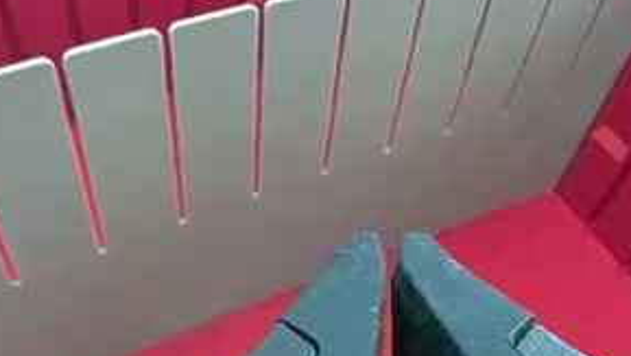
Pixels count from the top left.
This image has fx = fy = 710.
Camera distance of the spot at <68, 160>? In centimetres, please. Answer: Close to 22.6 centimetres.
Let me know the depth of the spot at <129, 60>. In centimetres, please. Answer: Its depth is about 21.0 centimetres.
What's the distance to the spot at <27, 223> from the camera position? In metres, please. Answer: 0.237 metres.
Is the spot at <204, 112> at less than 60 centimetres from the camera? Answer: Yes.
